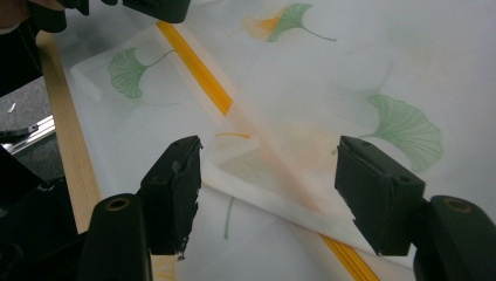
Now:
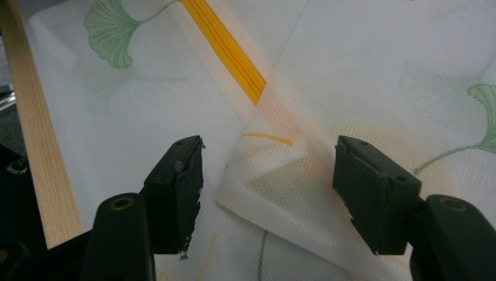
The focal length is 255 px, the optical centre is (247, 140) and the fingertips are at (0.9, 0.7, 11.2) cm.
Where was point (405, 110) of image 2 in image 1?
[328, 114]
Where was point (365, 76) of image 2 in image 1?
[301, 93]
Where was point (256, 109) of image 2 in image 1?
[225, 118]
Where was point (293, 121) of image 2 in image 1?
[250, 124]
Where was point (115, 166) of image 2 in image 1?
[128, 167]
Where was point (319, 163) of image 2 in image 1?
[268, 152]
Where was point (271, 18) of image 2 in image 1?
[237, 58]
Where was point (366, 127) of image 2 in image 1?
[302, 126]
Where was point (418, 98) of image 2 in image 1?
[336, 106]
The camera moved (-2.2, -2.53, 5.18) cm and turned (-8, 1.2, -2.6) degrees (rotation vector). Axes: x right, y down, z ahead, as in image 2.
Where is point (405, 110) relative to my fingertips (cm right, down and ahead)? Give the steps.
Match in image 1: (328, 114)
Lens distortion: small
With the camera's turn undone = (328, 114) rotated by (8, -1.2, 2.6) degrees = (326, 81)
Shift in x = 326 − 405 = -79 px
Pixels from centre = 326 − 247 = 79 px
Depth = (focal length × move right − pixels from centre × move ahead) / shift = (255 × (-2.2) − 79 × 5.18) / (-79) = (-561 − 409.22) / (-79) = -970.22 / (-79) = 12.3 cm
Right of the camera = (x − centre x) × depth / focal length = (405 − 247) × 12.3 / 255 = 7.6 cm
Down from the camera = (y − centre y) × depth / focal length = (110 − 140) × 12.3 / 255 = -1.4 cm
From the fingertips = (right, down, depth) − fingertips = (7.6, -1.4, 12.3) − (0.9, 0.7, 11.2) = (6.7, -2.1, 1.1) cm
Would closing now pinch that exact spot? no
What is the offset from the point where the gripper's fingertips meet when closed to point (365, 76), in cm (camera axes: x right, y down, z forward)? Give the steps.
Match in image 1: (301, 93)
Lens distortion: small
With the camera's turn undone = (301, 93) rotated by (8, -1.2, 2.6) degrees = (300, 58)
Shift in x = 300 − 365 = -65 px
Pixels from centre = 300 − 247 = 53 px
Depth = (focal length × move right − pixels from centre × move ahead) / shift = (255 × (-2.2) − 53 × 5.18) / (-65) = (-561 − 274.54) / (-65) = -835.54 / (-65) = 12.9 cm
Right of the camera = (x − centre x) × depth / focal length = (365 − 247) × 12.9 / 255 = 6.0 cm
Down from the camera = (y − centre y) × depth / focal length = (76 − 140) × 12.9 / 255 = -3.2 cm
From the fingertips = (right, down, depth) − fingertips = (6.0, -3.2, 12.9) − (0.9, 0.7, 11.2) = (5.1, -3.9, 1.7) cm
Would closing now pinch that exact spot? no
